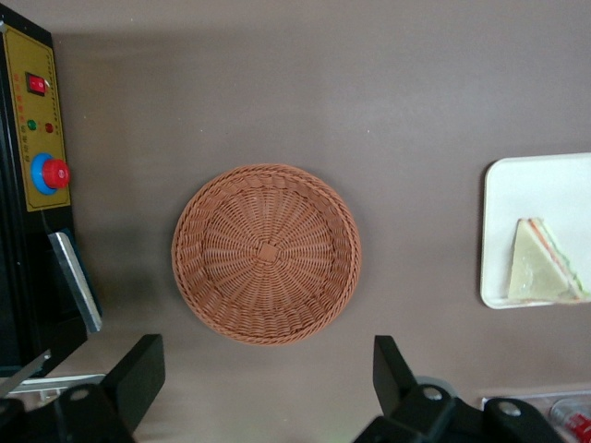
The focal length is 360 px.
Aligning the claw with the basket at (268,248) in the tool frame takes 0.034 m left and 0.055 m down.
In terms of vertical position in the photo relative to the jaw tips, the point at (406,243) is further up.
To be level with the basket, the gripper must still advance 0.423 m.
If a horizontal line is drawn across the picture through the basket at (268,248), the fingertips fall below it.
